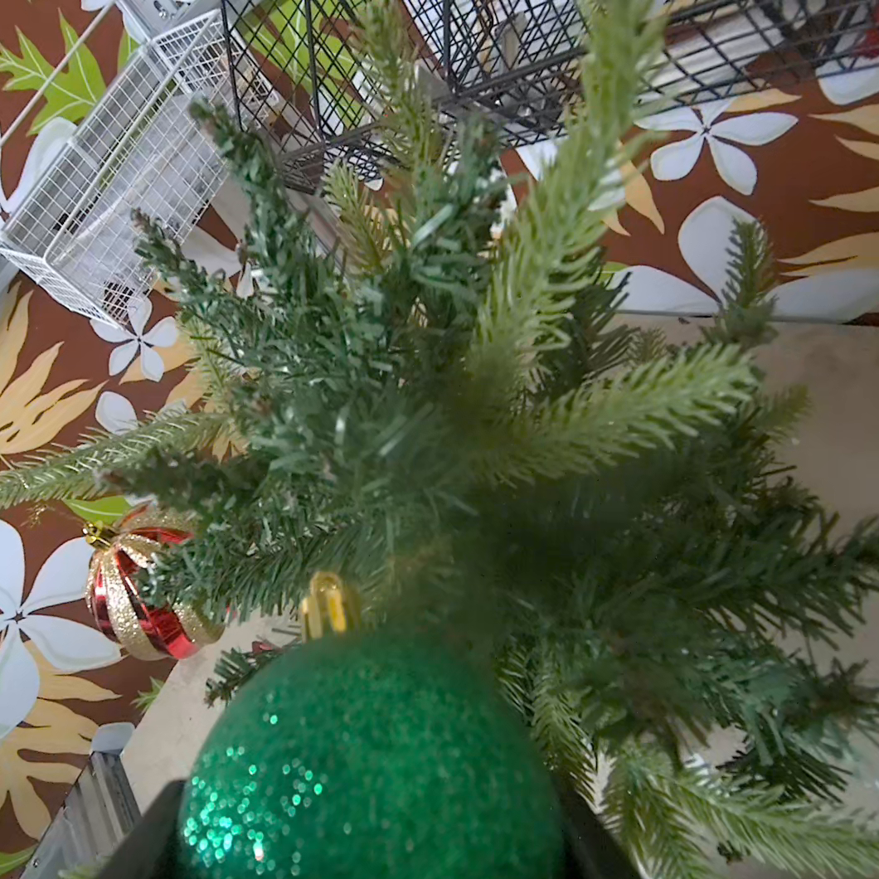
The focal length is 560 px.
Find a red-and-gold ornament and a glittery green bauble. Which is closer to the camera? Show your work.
Red-and-gold ornament: pixel (154, 633), depth ≈ 25.8 cm
Glittery green bauble: pixel (370, 868), depth ≈ 6.5 cm
Compare the depths: 6.5 < 25.8
Closer: glittery green bauble
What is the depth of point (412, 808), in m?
0.067
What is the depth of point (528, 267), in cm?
12.0
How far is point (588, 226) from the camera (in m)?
0.106
